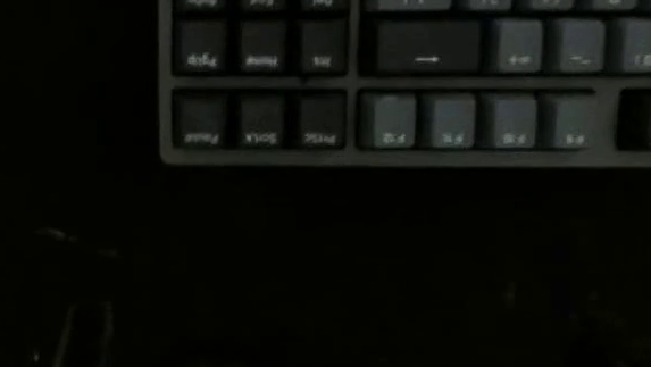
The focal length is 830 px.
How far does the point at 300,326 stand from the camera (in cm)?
32.1

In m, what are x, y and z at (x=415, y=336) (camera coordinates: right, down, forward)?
(0.034, 0.059, 0.326)

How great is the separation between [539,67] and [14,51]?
17.7 cm

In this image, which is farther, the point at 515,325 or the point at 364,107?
the point at 515,325

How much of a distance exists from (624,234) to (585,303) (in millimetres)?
29

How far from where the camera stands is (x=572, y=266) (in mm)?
326

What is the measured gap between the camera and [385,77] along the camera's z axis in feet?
0.911

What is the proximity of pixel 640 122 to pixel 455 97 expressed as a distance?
0.058 m

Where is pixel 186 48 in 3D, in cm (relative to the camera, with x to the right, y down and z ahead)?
(-4.4, -4.3, 26.4)

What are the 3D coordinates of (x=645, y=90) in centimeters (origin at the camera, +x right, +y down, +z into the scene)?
(9.9, -2.9, 28.5)

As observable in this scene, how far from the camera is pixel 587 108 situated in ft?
0.917

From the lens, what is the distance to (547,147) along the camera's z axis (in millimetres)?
282

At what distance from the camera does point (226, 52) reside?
267mm

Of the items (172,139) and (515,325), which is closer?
(172,139)

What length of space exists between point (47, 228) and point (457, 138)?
151 mm

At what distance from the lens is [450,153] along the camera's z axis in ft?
0.926

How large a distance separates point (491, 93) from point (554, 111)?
0.020m

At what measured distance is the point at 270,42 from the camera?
26.6cm

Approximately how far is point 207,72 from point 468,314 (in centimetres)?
13.8

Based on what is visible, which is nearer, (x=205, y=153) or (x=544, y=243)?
(x=205, y=153)

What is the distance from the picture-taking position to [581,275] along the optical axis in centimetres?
32.6
